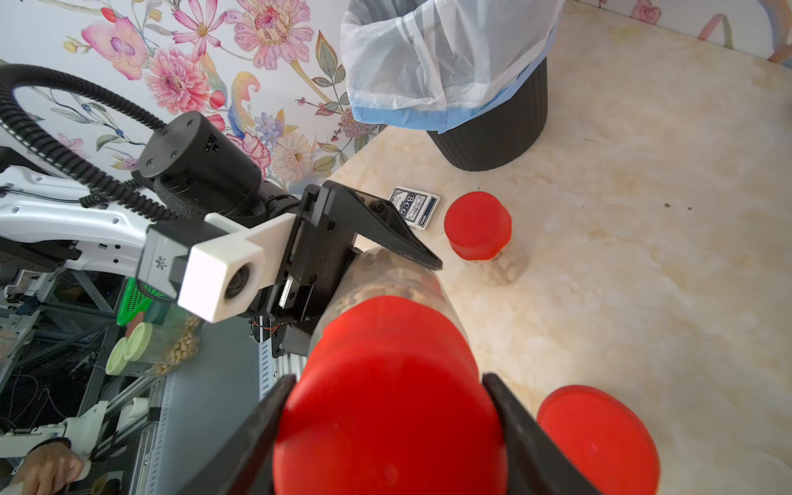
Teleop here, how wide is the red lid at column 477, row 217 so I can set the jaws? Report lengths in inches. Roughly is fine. 3in
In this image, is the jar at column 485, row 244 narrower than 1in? no
